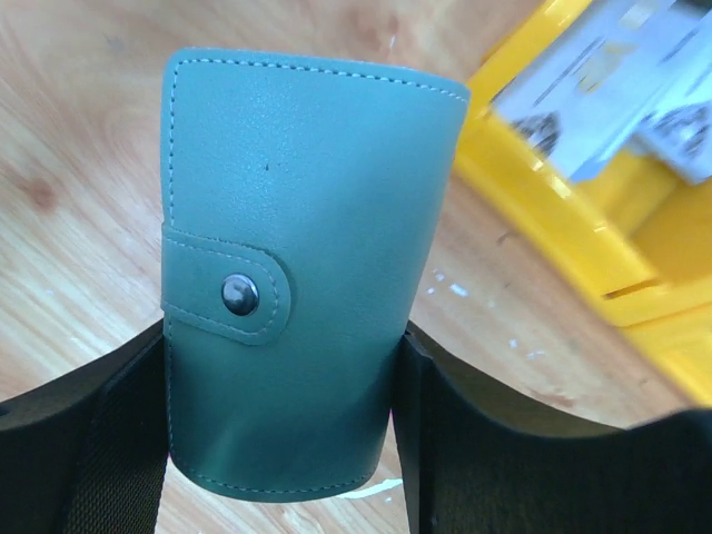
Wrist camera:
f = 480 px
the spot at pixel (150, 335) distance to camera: 5 in
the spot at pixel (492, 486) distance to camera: 3 in
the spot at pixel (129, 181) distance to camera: 8 in
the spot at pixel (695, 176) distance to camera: 9 in
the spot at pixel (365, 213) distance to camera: 4 in
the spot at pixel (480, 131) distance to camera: 7 in
